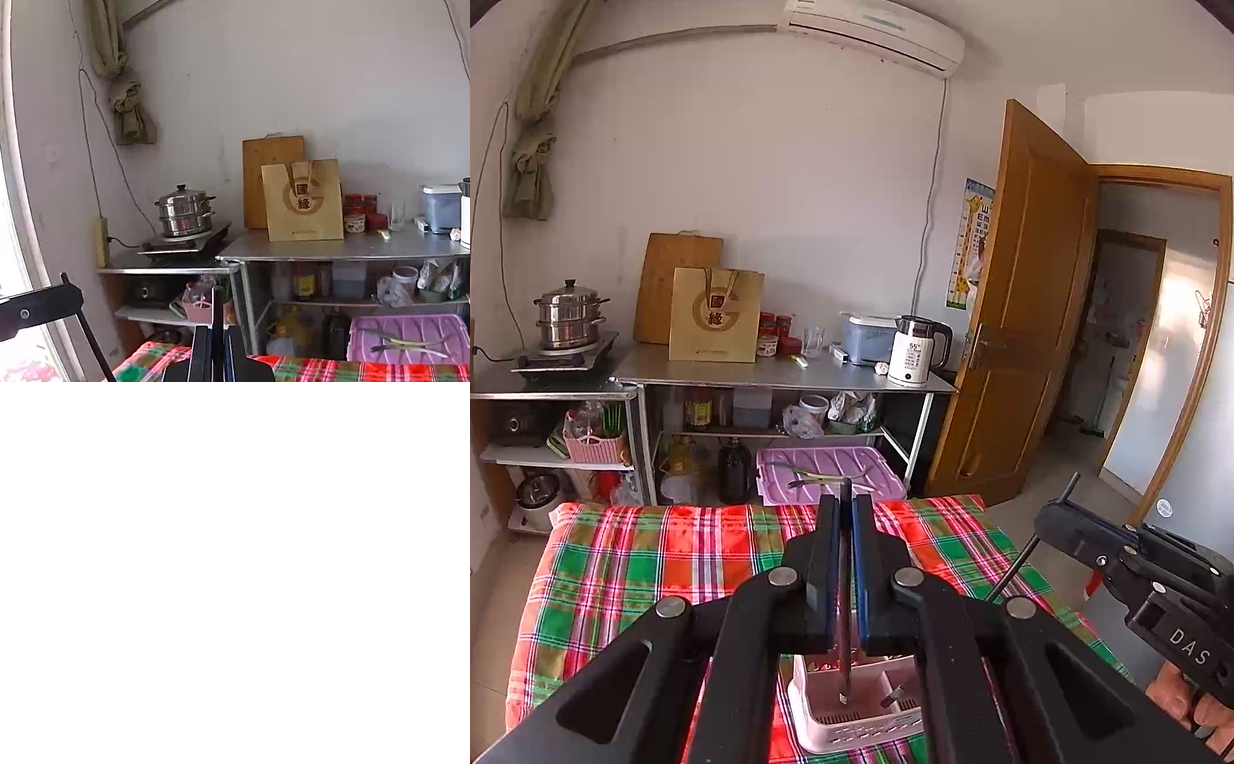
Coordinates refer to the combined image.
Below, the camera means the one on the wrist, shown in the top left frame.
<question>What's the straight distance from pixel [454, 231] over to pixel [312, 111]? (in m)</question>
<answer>0.83 m</answer>
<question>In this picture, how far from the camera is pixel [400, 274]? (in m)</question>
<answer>1.32 m</answer>
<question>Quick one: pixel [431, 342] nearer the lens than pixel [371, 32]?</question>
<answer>Yes</answer>
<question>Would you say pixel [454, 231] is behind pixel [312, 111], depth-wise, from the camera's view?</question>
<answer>No</answer>
